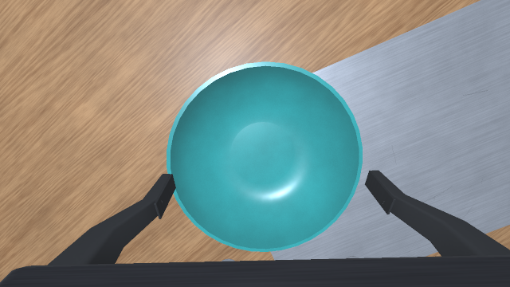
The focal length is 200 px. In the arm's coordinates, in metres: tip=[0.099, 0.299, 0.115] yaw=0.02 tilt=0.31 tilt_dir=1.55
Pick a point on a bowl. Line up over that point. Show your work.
Bowl: pixel (264, 156)
Going straight down, the gripper lands at: (261, 145)
Offset right in the image ~ 0.004 m
Offset up in the image ~ -0.010 m
Image right, in the arm's axes = (cos(yaw), sin(yaw)) = (cos(0.02), sin(0.02)) = (1.000, 0.020)
Image up, in the arm's axes = (-sin(yaw), cos(yaw)) = (-0.020, 1.000)
Move = offset right * image right + offset up * image up = 0.004 * (1.000, 0.020) + (-0.010) * (-0.020, 1.000) = (0.004, -0.010) m
Goal = tip + move = (0.099, 0.299) + (0.004, -0.010) = (0.103, 0.289) m
Length of the move = sqrt(0.004**2 + (-0.010)**2) = 0.011 m
Lined up before the move (within 0.02 m)? 0.011 < 0.02, so yes
